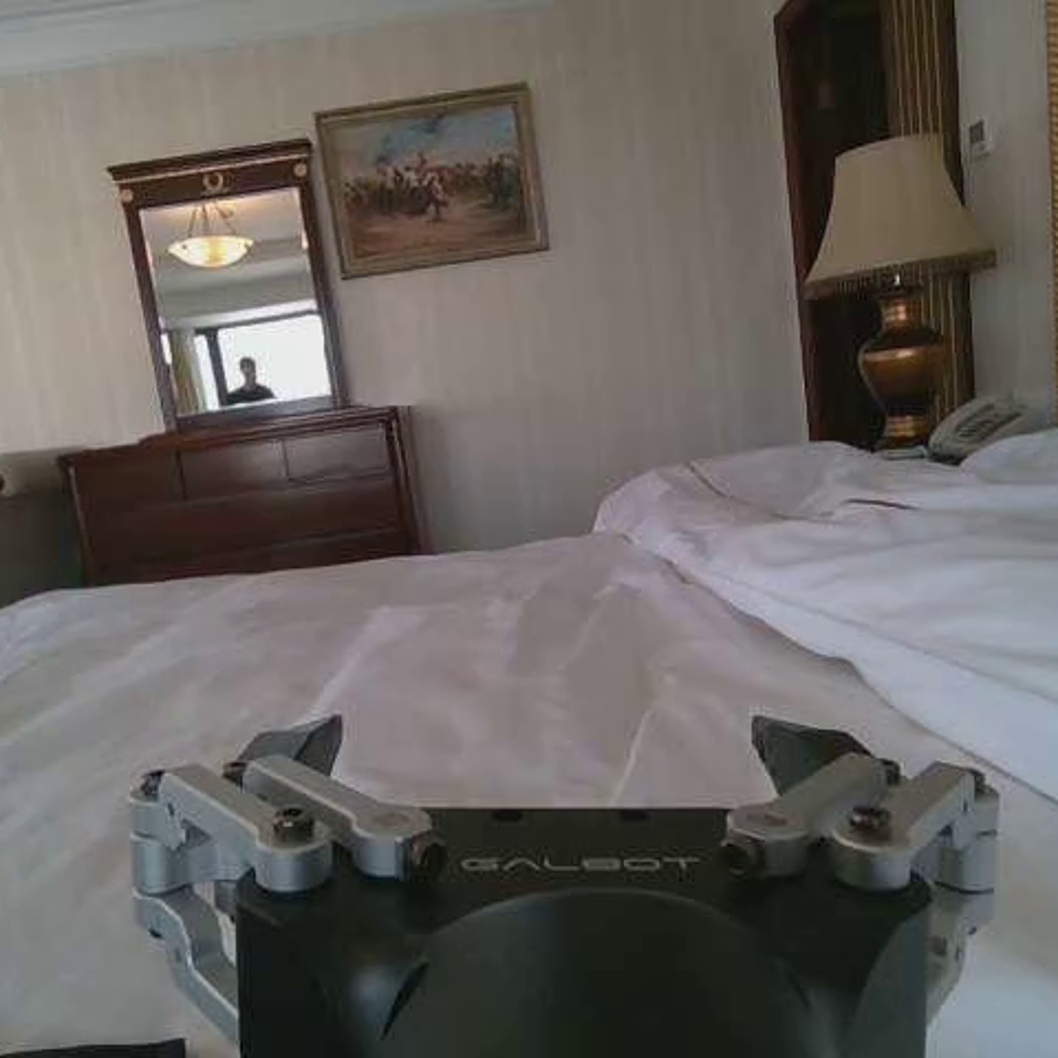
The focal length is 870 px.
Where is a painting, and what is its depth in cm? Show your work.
Location: (433, 177)
Edge pixels: (330, 196), (535, 166)
Apparent size = sqrt((535 - 330)**2 + (196 - 166)**2) = 207 px
Real size ~ 77.3 cm
Depth = focal length * real size / apparent size = 870 * 77.3 / 207 = 324.9 cm
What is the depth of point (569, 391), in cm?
334.8
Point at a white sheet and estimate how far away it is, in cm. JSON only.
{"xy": [545, 673], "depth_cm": 70.8}
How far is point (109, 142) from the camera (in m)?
3.164
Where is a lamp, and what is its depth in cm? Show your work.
Location: (206, 252)
Edge pixels: (188, 225), (236, 259)
Apparent size = sqrt((236 - 188)**2 + (259 - 225)**2) = 59 px
Real size ~ 21.4 cm
Depth = focal length * real size / apparent size = 870 * 21.4 / 59 = 315.6 cm
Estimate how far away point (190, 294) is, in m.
3.215
